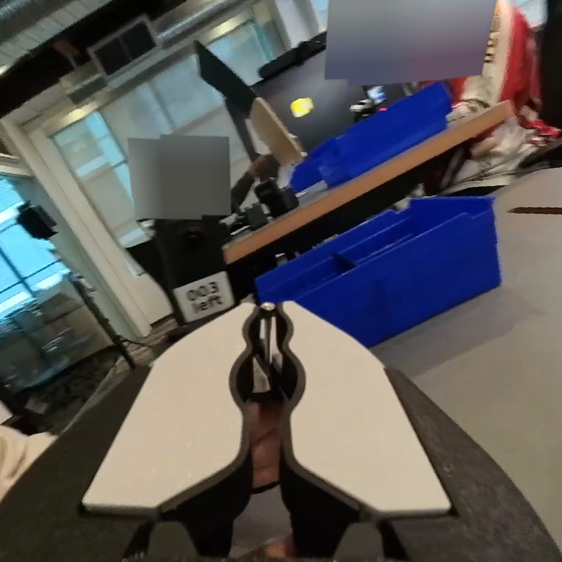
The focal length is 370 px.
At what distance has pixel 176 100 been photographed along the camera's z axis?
190.99 inches

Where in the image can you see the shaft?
[272,346]

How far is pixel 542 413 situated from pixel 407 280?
0.198 meters

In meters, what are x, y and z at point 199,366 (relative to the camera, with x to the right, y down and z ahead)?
(-0.021, 0.023, 0.091)

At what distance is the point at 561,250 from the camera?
1.517ft

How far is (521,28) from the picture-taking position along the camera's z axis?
113.7 centimetres

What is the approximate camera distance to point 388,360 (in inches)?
15.87

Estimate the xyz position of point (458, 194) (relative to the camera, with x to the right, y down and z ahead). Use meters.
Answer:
(0.566, -0.256, 1.265)

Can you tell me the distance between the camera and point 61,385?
391.3cm

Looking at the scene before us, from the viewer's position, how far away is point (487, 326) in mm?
380

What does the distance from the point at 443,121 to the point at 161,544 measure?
1070 mm

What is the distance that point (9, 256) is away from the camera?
14.377ft

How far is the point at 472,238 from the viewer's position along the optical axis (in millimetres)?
421
